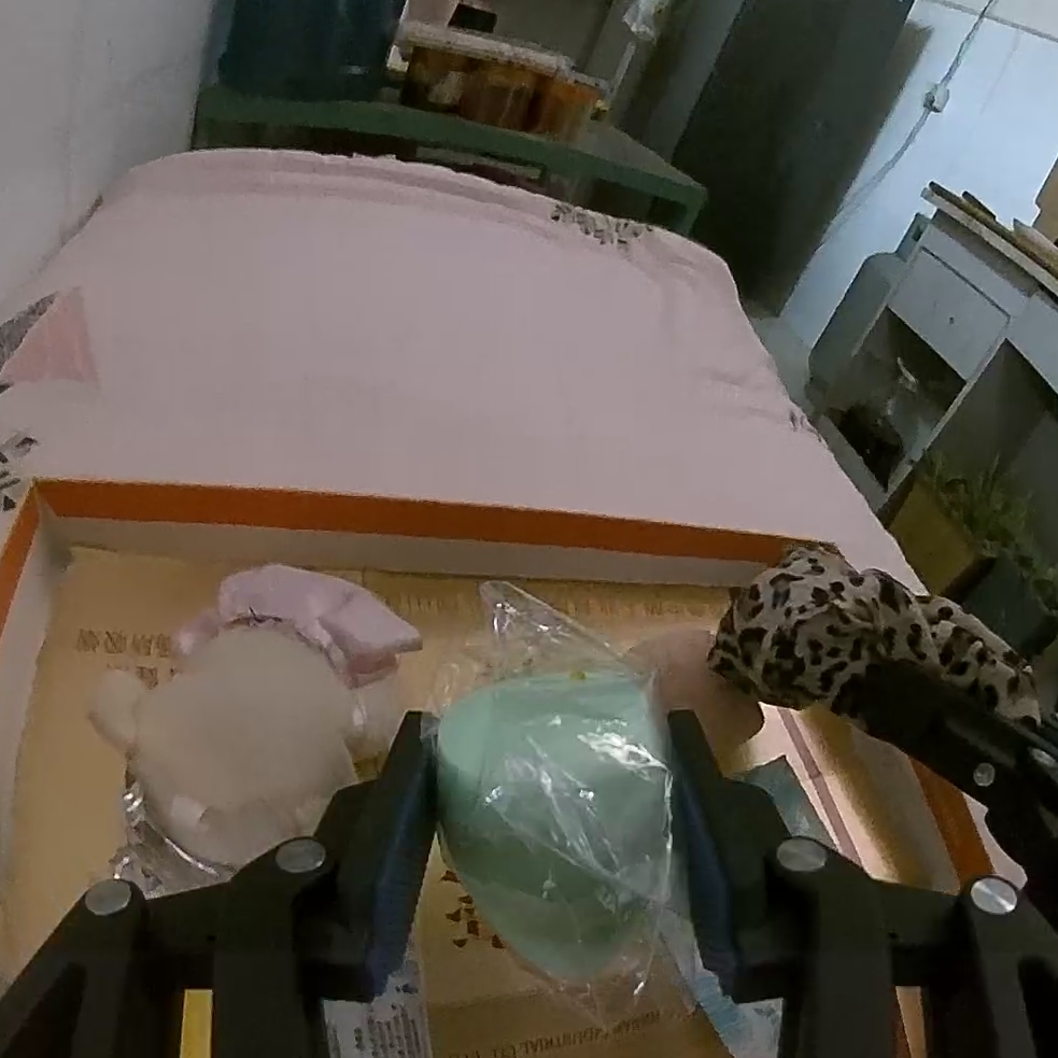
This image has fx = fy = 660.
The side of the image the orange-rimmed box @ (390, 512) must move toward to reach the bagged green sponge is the right.
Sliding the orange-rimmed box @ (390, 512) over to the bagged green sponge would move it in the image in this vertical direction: down.
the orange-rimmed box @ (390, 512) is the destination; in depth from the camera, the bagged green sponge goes farther
